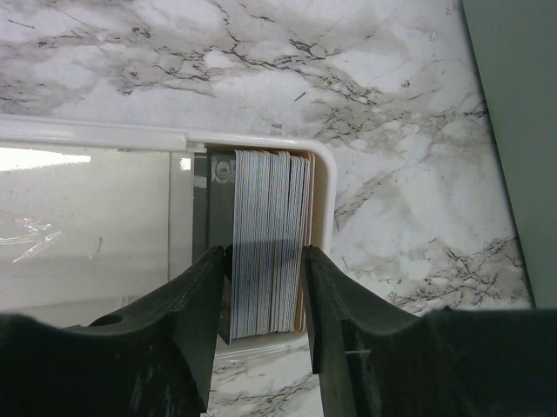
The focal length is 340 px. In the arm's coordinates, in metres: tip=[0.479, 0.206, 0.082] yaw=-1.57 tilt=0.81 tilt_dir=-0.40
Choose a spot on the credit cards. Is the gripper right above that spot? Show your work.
Credit cards: pixel (272, 199)
Spot straight below the gripper: (264, 252)
Gap right in the picture ≈ 0.004 m
Gap up in the picture ≈ 0.024 m
Picture right, in the arm's axes = (cos(yaw), sin(yaw)) = (cos(-1.57), sin(-1.57)) = (0.001, -1.000)
Picture up, in the arm's axes = (-sin(yaw), cos(yaw)) = (1.000, 0.001)
Move = gap right * picture right + gap up * picture up = 0.004 * (0.001, -1.000) + 0.024 * (1.000, 0.001) = (0.024, -0.004) m
Goal = tip + move = (0.479, 0.206) + (0.024, -0.004) = (0.503, 0.202) m
Distance to move = sqrt(0.024^2 + (-0.004)^2) = 0.024 m
Lined up (within 0.02 m)? 0.024 >= 0.02, so no
